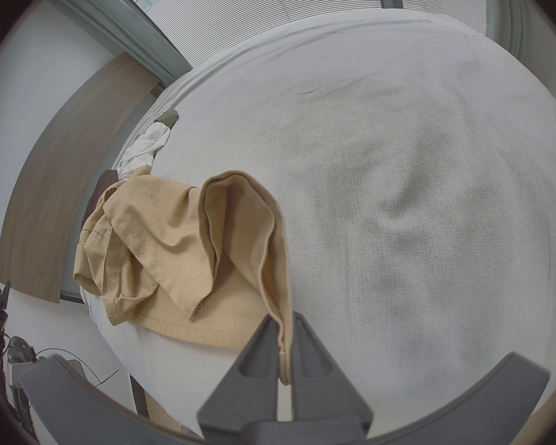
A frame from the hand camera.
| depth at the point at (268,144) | 18.3 centimetres |
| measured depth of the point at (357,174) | 12.6 centimetres |
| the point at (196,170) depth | 23.0 centimetres |
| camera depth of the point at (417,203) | 9.7 centimetres |
